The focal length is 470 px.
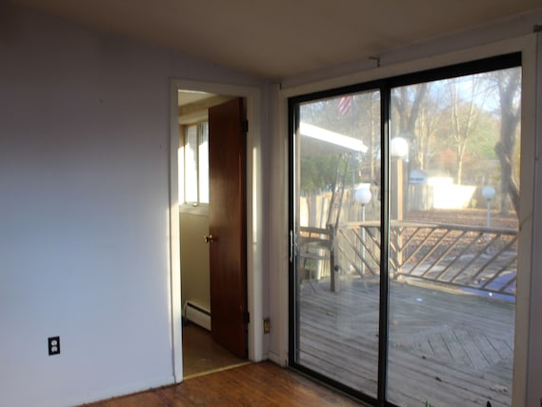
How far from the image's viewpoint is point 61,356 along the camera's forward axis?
9.99ft

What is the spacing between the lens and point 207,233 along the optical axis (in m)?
4.60

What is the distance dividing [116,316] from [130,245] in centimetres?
49

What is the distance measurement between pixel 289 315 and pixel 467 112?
2018 mm

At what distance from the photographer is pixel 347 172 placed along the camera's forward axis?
3191 mm

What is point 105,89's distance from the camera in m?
3.15

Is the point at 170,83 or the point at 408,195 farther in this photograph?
the point at 170,83

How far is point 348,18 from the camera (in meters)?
2.45

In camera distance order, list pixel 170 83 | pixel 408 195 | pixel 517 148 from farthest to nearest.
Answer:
pixel 170 83 > pixel 408 195 > pixel 517 148

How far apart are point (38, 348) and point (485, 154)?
9.36ft

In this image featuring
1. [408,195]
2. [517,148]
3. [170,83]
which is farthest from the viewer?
[170,83]

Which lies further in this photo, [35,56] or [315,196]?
[315,196]

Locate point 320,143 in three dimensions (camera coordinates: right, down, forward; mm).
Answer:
(357, -432, 3408)

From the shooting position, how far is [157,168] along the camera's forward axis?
11.0 feet

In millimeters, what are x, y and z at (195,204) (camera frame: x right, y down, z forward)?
(-758, 10, 4773)

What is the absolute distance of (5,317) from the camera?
2875mm

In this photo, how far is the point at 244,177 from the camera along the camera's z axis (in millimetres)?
3780

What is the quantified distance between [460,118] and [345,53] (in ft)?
2.82

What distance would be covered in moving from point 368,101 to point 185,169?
243 cm

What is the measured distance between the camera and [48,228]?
299 centimetres

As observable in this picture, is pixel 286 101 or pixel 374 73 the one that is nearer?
pixel 374 73

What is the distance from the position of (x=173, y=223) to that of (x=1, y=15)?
65.1 inches

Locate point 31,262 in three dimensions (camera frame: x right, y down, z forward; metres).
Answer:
(-1.48, 0.37, 2.94)
